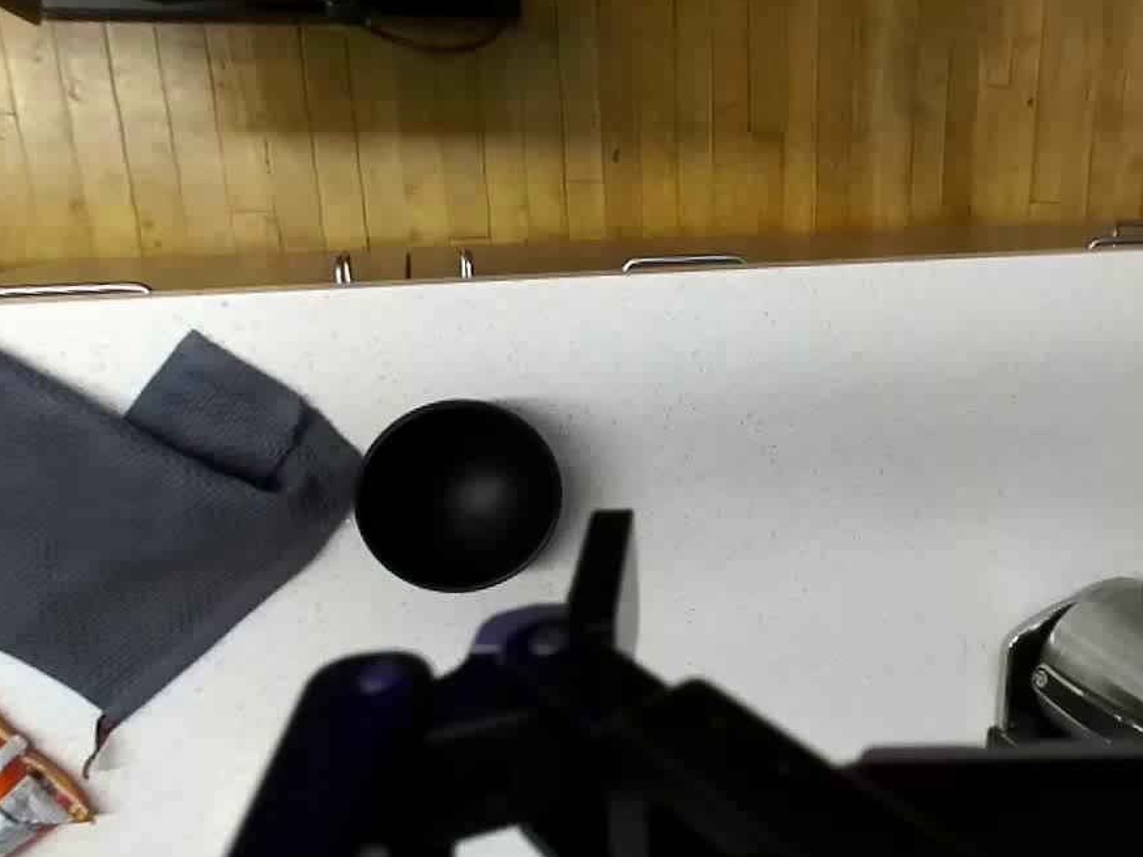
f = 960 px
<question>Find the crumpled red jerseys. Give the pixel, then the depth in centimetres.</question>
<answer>This photo doesn't show any crumpled red jerseys.</answer>
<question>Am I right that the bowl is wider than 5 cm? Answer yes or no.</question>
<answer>Yes.</answer>
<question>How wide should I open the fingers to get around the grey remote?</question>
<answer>I don't see the grey remote anywhere in the frame.</answer>
